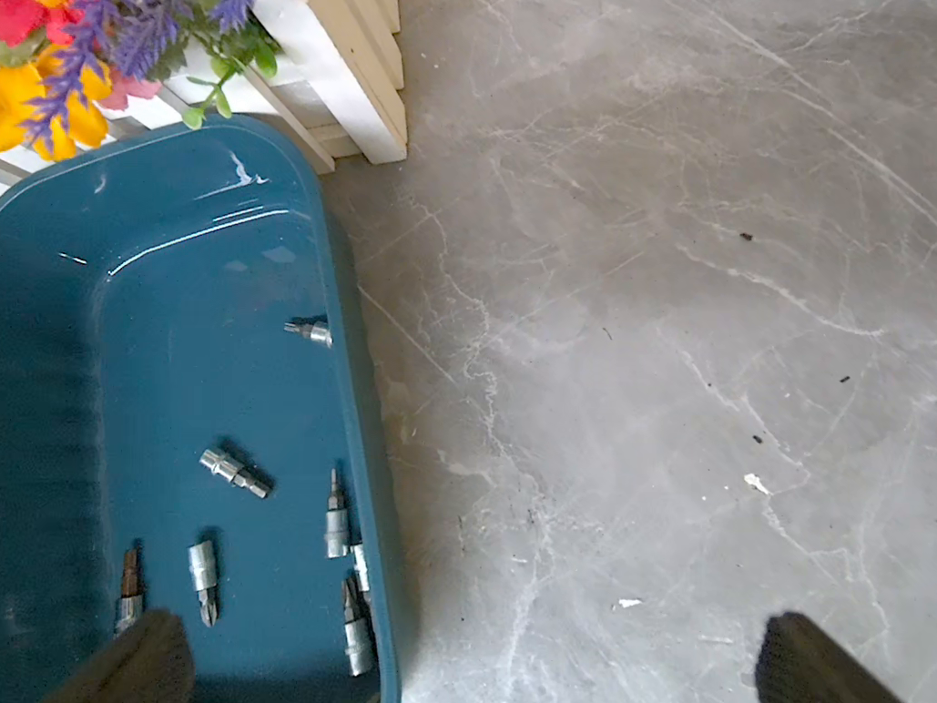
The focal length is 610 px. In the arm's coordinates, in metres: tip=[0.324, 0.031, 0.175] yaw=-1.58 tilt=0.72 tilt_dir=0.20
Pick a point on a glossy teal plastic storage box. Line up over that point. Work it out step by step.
Glossy teal plastic storage box: at (143, 266)
Where the gripper would land: (539, 525)
Gap right in the image: about -0.198 m
Gap up in the image: about 0.111 m
Image right, in the arm's axes = (cos(yaw), sin(yaw)) = (cos(-1.58), sin(-1.58)) = (-0.009, -1.000)
Image up, in the arm's axes = (-sin(yaw), cos(yaw)) = (1.000, -0.009)
Move = gap right * image right + gap up * image up = -0.198 * (-0.009, -1.000) + 0.111 * (1.000, -0.009) = (0.113, 0.197) m
Target = tip + move = (0.324, 0.031) + (0.113, 0.197) = (0.437, 0.228) m
Length of the move = sqrt(0.113^2 + 0.197^2) = 0.227 m
Lined up before moving (within 0.02 m)? 0.227 >= 0.02, so no
